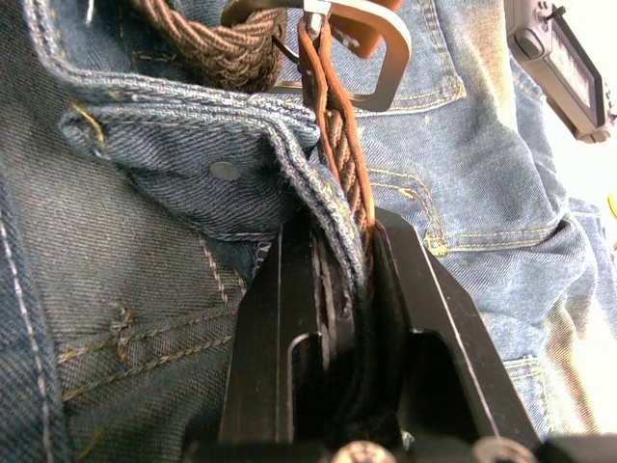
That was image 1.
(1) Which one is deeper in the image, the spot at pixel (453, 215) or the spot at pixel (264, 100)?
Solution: spot at pixel (453, 215)
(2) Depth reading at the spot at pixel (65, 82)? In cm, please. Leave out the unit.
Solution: 6.3
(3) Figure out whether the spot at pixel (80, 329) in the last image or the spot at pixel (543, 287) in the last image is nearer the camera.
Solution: spot at pixel (80, 329) in the last image
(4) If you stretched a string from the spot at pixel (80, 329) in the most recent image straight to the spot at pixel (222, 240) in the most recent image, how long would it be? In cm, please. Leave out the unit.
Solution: 4.1
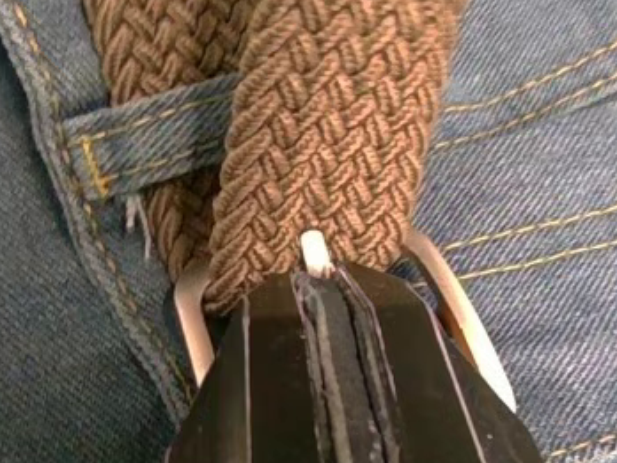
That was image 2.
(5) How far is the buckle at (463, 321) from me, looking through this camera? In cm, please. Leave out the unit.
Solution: 9.6
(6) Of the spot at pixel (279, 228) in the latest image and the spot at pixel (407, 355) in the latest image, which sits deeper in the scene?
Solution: spot at pixel (279, 228) in the latest image
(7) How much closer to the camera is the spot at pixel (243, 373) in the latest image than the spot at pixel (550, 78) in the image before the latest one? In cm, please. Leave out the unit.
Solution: 33.0
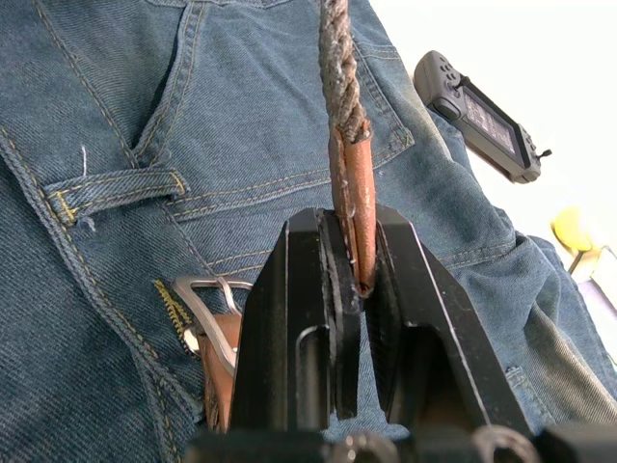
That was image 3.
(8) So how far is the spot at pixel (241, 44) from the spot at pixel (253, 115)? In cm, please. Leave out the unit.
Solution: 6.3
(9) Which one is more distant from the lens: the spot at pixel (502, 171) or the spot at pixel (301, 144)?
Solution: spot at pixel (502, 171)
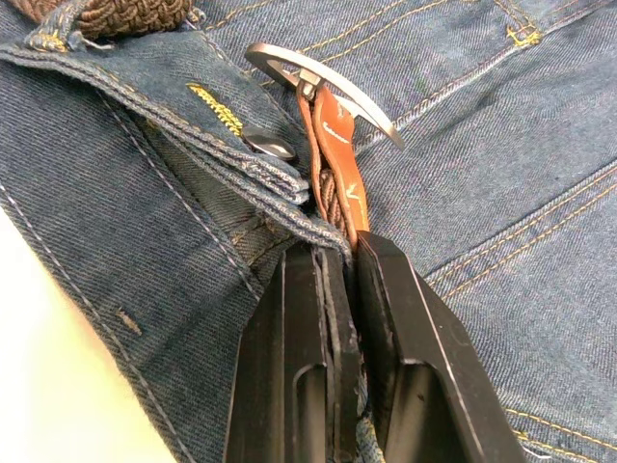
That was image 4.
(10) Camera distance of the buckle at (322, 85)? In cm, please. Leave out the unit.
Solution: 9.8
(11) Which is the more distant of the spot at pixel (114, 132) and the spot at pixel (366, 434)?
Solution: spot at pixel (114, 132)
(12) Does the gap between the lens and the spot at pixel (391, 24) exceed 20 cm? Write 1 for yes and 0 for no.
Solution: 0
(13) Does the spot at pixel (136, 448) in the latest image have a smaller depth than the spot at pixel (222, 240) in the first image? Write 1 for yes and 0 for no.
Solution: 1
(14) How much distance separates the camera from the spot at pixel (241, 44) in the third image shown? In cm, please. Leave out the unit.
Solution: 25.9
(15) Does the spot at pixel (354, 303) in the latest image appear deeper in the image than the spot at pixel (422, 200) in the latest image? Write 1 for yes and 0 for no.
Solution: 0
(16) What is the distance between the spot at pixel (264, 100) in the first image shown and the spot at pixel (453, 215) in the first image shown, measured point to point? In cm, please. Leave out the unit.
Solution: 15.9
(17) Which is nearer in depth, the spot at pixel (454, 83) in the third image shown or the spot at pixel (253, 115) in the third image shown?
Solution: spot at pixel (253, 115) in the third image shown
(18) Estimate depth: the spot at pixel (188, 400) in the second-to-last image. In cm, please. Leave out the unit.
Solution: 12.2
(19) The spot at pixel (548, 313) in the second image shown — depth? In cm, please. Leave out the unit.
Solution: 11.4
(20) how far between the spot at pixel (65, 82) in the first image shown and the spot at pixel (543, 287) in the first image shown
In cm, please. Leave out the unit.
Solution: 24.2
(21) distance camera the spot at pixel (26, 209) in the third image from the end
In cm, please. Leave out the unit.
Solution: 11.8
